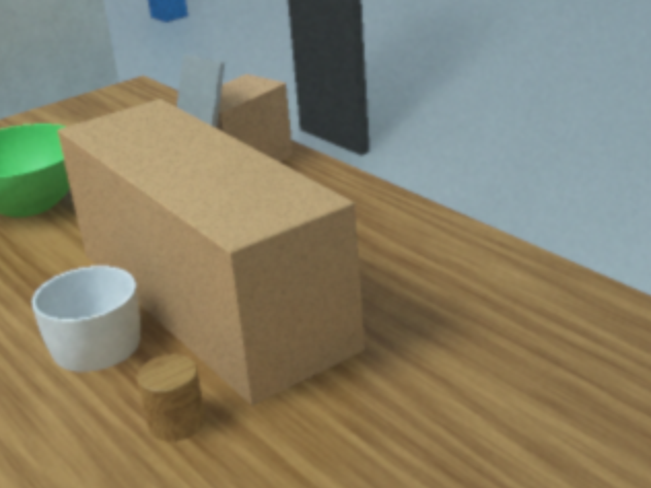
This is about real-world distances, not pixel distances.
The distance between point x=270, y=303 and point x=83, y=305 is 6.1 inches.
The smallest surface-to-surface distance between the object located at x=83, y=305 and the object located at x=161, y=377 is 2.1 inches.
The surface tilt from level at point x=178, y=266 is 90 deg.
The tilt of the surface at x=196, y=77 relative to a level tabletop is 69 deg.
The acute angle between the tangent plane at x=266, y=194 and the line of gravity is 90 deg.
